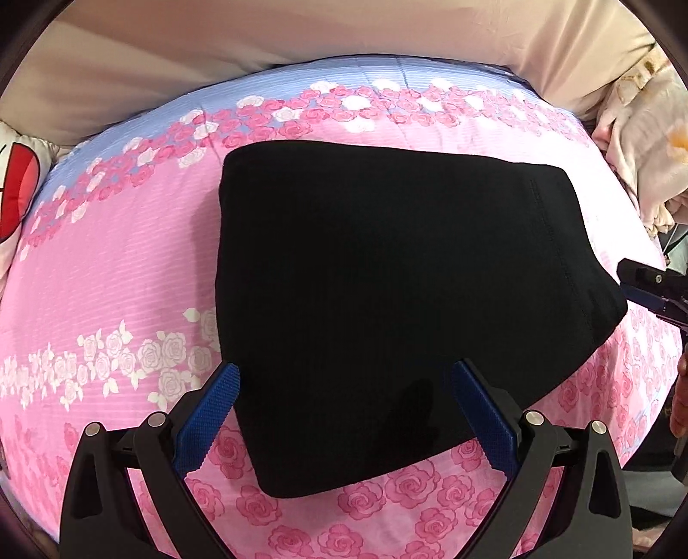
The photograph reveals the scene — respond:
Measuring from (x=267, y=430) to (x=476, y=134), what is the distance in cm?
36.9

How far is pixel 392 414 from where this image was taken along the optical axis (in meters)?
0.12

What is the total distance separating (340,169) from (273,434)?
155mm

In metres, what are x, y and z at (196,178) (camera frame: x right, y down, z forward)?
(-0.152, -0.113, 0.224)

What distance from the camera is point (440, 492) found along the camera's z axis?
0.13 m

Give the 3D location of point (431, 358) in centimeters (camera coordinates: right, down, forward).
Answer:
(4.4, 3.6, 12.9)

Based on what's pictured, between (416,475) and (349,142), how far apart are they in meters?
0.30

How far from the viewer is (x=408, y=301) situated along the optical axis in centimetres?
13.6

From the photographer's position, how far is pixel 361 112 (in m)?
0.27

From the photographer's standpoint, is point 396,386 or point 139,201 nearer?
point 396,386

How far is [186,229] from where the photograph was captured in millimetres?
201

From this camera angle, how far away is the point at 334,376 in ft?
0.40

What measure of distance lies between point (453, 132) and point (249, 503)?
1.351ft

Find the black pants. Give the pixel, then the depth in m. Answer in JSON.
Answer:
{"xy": [387, 293], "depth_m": 0.136}

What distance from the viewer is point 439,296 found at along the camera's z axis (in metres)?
0.14

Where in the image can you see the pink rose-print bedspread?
[107,267]

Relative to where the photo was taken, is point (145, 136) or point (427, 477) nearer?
point (427, 477)

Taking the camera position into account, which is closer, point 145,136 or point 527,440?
point 527,440

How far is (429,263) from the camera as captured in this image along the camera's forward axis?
14.5cm
